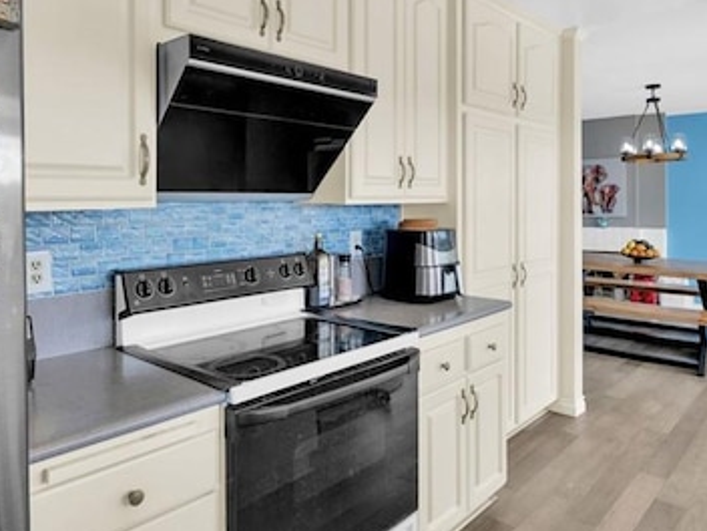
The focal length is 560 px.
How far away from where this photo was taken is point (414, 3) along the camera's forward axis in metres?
2.28

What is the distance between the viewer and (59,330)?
168 centimetres

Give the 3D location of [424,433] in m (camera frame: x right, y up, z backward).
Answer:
(0.26, -0.59, -2.08)

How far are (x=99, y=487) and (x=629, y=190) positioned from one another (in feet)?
23.4

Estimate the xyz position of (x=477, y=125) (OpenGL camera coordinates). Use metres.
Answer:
(0.60, 0.69, -2.63)

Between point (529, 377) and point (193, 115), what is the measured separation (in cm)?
237

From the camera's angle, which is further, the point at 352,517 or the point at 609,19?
the point at 609,19

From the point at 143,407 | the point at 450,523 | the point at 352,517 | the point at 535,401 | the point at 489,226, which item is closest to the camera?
the point at 143,407

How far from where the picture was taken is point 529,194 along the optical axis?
305 centimetres

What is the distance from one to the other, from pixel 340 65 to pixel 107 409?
4.41 ft

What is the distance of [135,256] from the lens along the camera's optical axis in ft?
6.02

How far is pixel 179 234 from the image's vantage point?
1.95 m

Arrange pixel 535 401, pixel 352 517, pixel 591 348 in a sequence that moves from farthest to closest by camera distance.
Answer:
1. pixel 591 348
2. pixel 535 401
3. pixel 352 517

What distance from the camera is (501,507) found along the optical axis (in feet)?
8.46

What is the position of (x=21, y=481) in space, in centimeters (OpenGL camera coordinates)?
(-59, -37, -106)

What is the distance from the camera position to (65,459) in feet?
3.86

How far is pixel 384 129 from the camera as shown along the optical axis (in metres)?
2.19

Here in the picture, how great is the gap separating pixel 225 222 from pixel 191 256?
179 mm

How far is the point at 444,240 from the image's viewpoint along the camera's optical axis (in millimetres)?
2435

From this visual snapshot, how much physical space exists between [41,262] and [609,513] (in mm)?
2439

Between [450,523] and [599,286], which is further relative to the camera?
[599,286]

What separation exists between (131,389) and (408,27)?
1730 mm

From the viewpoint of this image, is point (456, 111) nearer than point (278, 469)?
No
